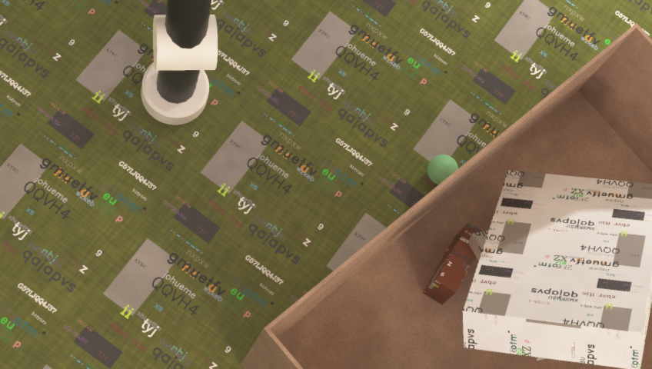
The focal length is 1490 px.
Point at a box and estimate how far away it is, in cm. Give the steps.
Pixel: (452, 267)
Opposite edges: (434, 300), (475, 227)
Size in the image = √((475 − 434)² + (300 − 227)²) = 84 px
Physical size ≈ 10.8 cm
Distance from the camera = focal length × physical size / size in the image = 1490 × 10.8 / 84 = 191.6 cm
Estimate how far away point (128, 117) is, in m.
1.906
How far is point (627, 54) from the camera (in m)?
1.872
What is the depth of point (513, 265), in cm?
173.6
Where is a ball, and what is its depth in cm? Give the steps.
Pixel: (441, 168)
Opposite edges: (429, 176), (452, 157)
Size in the image = √((452 − 429)² + (176 − 157)²) = 30 px
Physical size ≈ 3.9 cm
Distance from the camera = focal length × physical size / size in the image = 1490 × 3.9 / 30 = 193.7 cm
